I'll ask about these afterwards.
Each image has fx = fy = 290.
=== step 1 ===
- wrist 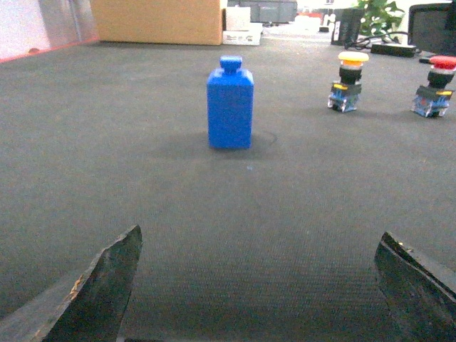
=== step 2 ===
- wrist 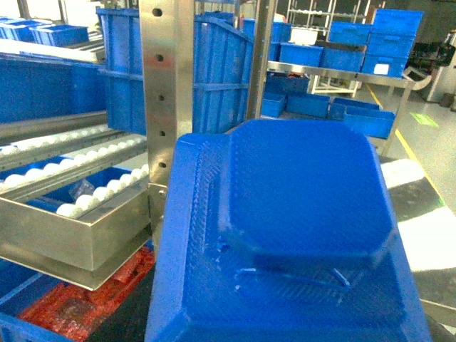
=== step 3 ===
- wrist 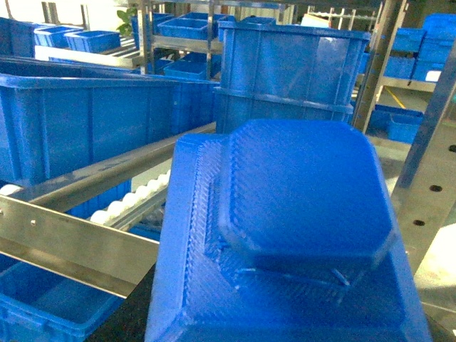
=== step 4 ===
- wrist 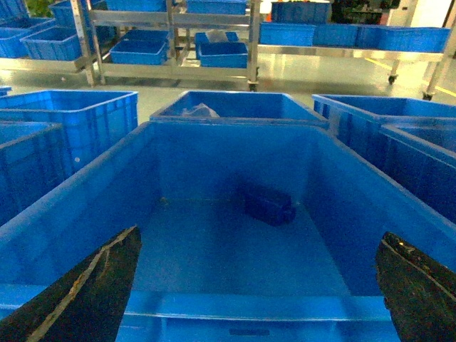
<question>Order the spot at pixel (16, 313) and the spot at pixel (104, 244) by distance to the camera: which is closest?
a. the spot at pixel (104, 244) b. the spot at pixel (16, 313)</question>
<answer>b</answer>
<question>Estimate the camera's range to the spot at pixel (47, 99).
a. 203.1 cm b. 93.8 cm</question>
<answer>b</answer>
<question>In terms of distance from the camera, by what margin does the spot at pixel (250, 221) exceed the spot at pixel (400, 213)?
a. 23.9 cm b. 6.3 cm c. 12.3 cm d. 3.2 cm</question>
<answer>a</answer>
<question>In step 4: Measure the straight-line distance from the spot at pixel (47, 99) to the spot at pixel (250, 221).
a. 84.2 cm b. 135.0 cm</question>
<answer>a</answer>
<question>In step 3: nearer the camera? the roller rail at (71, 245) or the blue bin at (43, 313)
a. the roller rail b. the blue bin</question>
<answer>a</answer>
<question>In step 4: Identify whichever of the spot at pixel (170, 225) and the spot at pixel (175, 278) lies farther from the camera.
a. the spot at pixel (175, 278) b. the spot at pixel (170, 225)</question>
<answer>b</answer>
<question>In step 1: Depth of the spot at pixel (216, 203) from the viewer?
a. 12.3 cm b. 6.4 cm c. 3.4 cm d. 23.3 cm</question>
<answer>d</answer>
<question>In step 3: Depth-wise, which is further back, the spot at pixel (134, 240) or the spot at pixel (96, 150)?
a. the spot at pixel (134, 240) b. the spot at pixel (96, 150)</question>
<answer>b</answer>
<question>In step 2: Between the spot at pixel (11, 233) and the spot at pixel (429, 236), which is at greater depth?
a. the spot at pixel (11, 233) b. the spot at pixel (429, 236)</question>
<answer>b</answer>
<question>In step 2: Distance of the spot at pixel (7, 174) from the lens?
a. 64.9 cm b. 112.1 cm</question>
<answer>a</answer>
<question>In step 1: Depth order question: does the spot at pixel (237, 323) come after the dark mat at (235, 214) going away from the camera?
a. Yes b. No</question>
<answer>b</answer>
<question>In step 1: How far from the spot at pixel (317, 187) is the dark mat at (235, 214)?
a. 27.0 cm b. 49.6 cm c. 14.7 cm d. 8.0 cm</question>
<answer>d</answer>
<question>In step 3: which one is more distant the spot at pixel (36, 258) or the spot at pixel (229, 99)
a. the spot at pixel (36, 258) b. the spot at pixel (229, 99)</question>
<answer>b</answer>
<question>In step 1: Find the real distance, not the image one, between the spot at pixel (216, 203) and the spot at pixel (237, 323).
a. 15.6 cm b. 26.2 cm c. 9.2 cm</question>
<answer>c</answer>
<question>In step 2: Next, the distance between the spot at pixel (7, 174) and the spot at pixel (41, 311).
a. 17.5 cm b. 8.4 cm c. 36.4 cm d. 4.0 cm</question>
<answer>c</answer>
